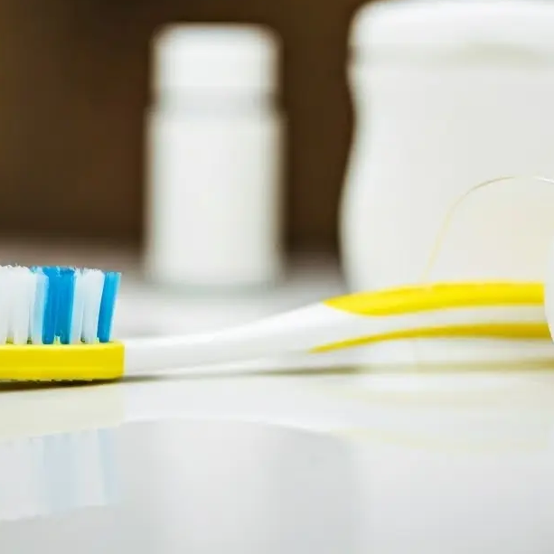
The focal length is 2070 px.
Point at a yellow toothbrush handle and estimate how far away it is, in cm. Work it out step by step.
Position in the image: (440, 298)
Opposite edges: (324, 303), (542, 292)
Span in the image = √((542 − 324)² + (303 − 292)²) = 218 px
True span ≈ 3.3 cm
Depth = focal length × true span ÷ span in the image = 2070 × 3.3 ÷ 218 = 31.3 cm
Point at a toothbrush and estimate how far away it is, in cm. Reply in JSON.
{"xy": [83, 323], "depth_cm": 29.1}
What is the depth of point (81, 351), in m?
0.288
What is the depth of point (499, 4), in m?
0.344
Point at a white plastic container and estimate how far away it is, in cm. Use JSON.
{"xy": [479, 121], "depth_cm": 34.5}
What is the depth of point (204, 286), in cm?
39.8
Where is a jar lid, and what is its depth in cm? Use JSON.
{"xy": [493, 25], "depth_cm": 34.2}
